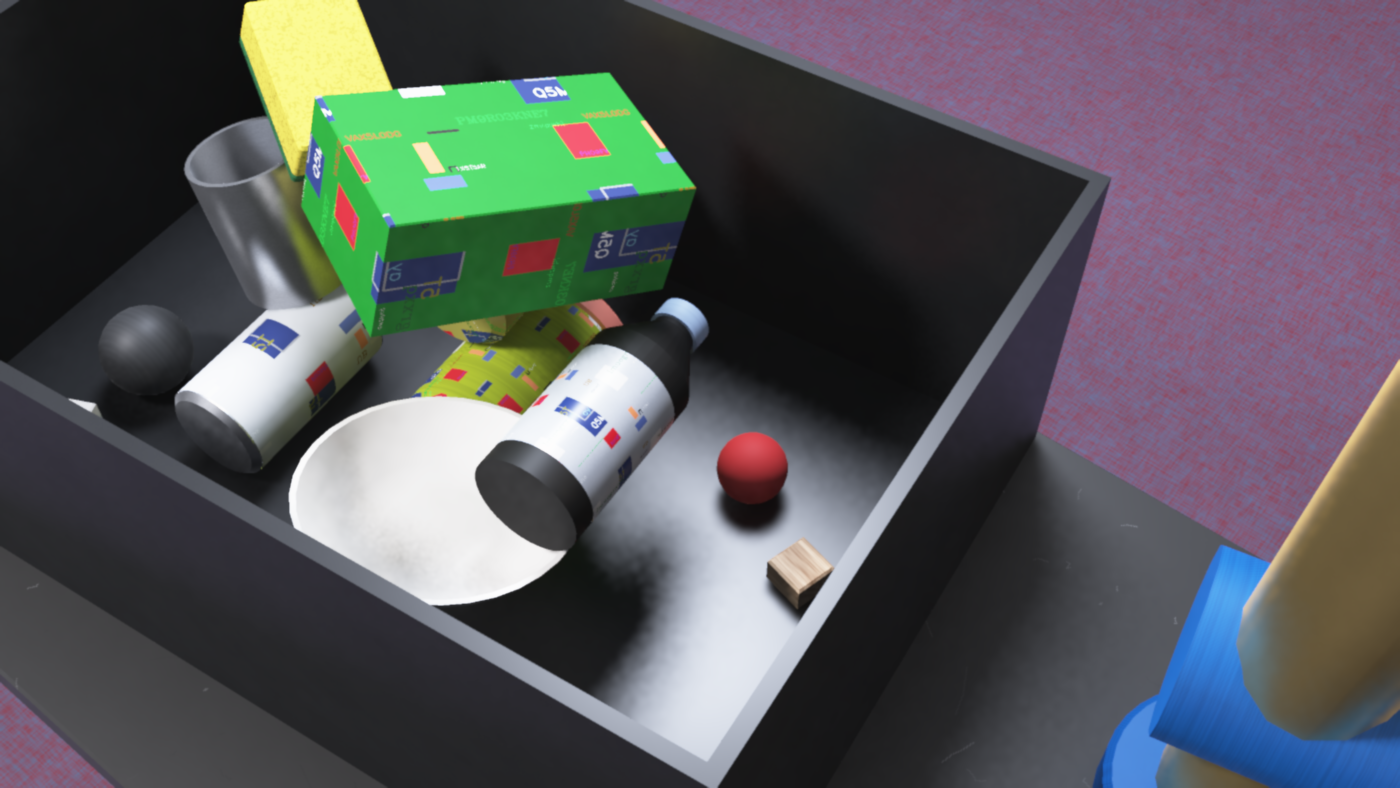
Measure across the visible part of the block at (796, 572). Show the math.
Physical size ≈ 3.1 cm
Edges: (779, 590), (817, 552)
Size in the image = sqrt((817 - 779)^2 + (590 - 552)^2) = 54 px
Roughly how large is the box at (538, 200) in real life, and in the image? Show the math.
Physical size ≈ 19.9 cm
Edges: (308, 219), (695, 188)
Size in the image = sqrt((695 - 308)^2 + (219 - 188)^2) = 388 px
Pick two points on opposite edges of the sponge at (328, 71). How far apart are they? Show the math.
Physical size ≈ 7.1 cm
Edges: (260, 97), (377, 53)
Size in the image = sqrt((377 - 260)^2 + (97 - 53)^2) = 125 px
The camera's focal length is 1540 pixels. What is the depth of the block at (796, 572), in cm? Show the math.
Depth = focal length * physical size / size in the image = 1540 * 3.1 / 54 = 88.4 cm
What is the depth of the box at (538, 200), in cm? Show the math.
Depth = focal length * physical size / size in the image = 1540 * 19.9 / 388 = 79.0 cm
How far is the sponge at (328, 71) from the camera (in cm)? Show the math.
Depth = focal length * physical size / size in the image = 1540 * 7.1 / 125 = 87.5 cm
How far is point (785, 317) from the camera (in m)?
1.009
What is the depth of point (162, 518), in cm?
71.3
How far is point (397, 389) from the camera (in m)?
0.984
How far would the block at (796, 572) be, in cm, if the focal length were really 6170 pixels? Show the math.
Depth = focal length * physical size / size in the image = 6170 * 3.1 / 54 = 354.2 cm
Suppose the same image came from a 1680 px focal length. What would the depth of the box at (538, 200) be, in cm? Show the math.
Depth = focal length * physical size / size in the image = 1680 * 19.9 / 388 = 86.2 cm
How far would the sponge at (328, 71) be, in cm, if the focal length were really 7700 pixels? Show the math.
Depth = focal length * physical size / size in the image = 7700 * 7.1 / 125 = 437.4 cm
